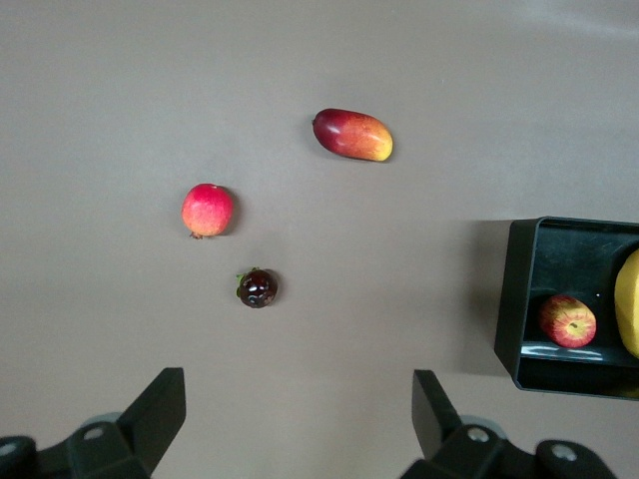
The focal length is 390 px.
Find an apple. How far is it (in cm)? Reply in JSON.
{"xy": [566, 319], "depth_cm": 55.5}
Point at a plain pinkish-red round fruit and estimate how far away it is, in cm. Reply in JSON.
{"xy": [207, 207], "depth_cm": 56.2}
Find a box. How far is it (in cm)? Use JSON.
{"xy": [571, 256], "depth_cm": 60.7}
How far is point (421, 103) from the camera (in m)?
0.590
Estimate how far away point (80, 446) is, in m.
0.099
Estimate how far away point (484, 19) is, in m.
0.570
